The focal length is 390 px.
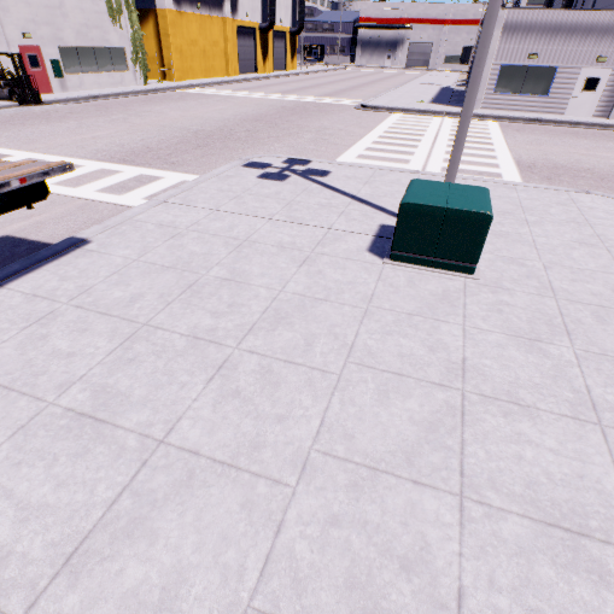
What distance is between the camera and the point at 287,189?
9587 mm

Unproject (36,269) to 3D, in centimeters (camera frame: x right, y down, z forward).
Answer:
(-408, -55, 578)

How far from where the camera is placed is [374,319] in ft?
16.5

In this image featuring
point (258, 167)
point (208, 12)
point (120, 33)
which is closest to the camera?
point (258, 167)

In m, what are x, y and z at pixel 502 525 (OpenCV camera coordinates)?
(1.45, 1.63, 2.81)

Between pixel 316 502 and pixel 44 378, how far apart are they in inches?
120

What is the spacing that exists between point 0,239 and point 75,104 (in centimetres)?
2016

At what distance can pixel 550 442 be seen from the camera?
11.4 ft

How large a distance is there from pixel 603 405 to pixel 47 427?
5353 mm

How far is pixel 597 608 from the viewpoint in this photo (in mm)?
2382

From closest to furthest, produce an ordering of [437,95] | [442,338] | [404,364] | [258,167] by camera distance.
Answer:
1. [404,364]
2. [442,338]
3. [258,167]
4. [437,95]

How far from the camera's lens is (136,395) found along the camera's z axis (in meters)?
3.75

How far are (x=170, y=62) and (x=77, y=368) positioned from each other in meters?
38.1

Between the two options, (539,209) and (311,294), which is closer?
(311,294)

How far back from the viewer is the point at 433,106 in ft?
84.7

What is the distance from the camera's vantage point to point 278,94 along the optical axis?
3146 cm

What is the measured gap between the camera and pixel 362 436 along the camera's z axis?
3.44 m

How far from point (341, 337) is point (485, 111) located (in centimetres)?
2562

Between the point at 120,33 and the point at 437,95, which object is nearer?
the point at 120,33

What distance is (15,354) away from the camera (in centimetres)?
417

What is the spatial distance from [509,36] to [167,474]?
1153 inches

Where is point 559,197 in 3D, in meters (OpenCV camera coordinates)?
(6.29, -2.70, 9.97)

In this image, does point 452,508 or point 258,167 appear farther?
point 258,167
